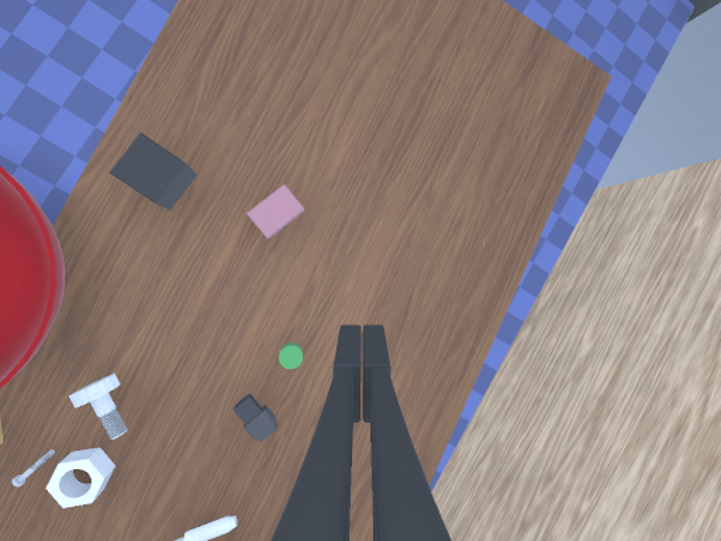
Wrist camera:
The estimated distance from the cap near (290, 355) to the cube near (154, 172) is 0.165 meters.
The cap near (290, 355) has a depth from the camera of 0.288 meters.
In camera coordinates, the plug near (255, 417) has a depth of 0.281 meters.
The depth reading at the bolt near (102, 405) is 0.257 meters.
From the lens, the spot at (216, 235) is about 0.288 meters away.
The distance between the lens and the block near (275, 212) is 0.282 meters.
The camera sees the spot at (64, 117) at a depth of 0.268 meters.
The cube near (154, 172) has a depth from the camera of 0.248 meters.
